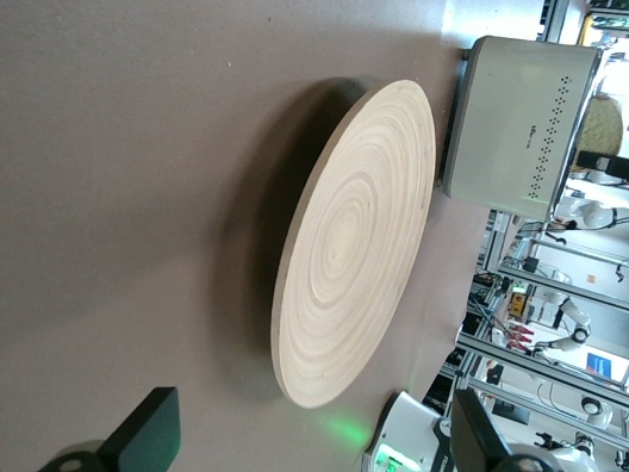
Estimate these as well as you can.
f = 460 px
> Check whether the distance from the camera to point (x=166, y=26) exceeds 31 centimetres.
No
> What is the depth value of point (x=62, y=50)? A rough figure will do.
Roughly 18 centimetres
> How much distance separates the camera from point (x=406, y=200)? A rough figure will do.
Roughly 51 centimetres
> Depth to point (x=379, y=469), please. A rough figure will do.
Roughly 84 centimetres
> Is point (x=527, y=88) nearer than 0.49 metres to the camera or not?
No
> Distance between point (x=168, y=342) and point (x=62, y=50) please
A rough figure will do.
Roughly 17 centimetres
